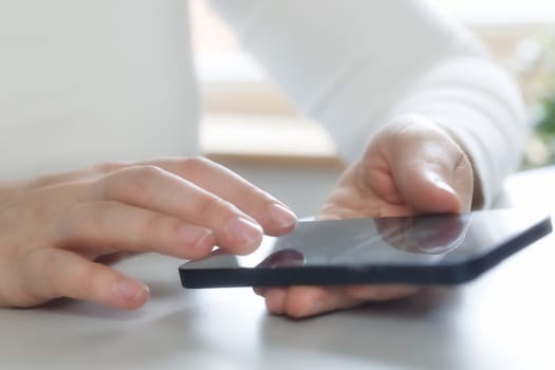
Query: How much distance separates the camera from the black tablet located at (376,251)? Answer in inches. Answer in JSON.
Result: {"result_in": 20.9}
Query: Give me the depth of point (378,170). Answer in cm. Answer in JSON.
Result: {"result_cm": 66.4}
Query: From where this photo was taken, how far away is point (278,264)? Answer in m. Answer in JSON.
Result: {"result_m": 0.542}
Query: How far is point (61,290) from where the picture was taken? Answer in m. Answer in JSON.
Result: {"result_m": 0.584}
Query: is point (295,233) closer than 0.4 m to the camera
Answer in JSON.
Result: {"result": false}
